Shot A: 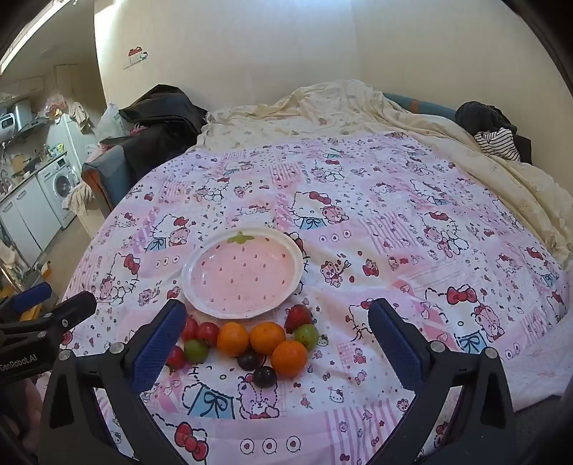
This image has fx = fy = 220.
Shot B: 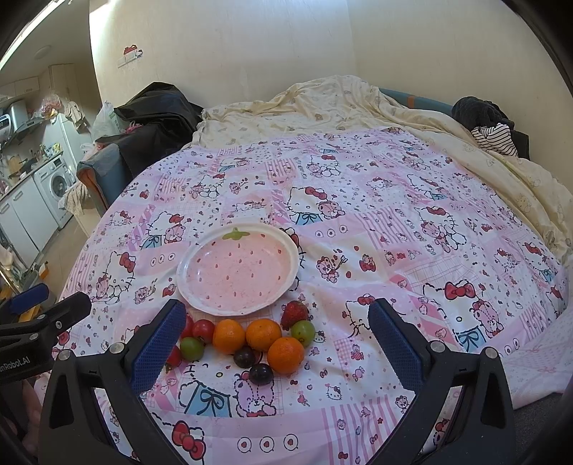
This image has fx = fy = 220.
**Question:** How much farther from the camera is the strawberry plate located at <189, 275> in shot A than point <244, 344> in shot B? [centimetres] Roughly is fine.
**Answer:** 10 cm

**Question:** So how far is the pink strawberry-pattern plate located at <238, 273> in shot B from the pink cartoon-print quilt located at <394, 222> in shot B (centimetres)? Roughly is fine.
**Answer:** 29 cm

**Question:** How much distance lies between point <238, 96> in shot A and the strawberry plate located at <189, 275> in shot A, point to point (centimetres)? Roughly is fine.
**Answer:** 152 cm

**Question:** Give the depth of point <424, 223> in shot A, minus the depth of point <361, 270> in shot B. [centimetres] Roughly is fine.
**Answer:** 6 cm

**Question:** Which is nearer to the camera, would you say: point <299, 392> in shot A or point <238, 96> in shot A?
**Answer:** Point <299, 392> in shot A

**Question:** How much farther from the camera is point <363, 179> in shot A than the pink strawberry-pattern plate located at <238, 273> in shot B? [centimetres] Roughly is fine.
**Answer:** 19 cm

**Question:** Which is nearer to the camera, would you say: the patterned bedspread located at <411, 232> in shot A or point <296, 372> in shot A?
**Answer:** Point <296, 372> in shot A

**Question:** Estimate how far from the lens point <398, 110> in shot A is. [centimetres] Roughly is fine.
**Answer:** 102 cm

